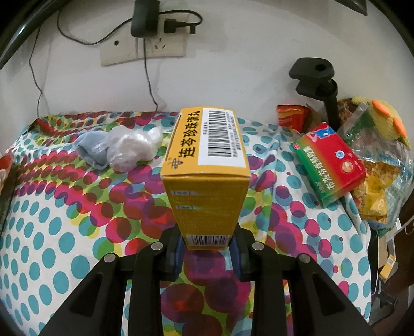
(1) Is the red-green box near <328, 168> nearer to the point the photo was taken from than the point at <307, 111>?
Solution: yes
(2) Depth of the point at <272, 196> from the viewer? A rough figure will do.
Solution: 144 millimeters, roughly.
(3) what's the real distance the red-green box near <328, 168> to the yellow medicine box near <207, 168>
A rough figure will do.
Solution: 185 millimeters
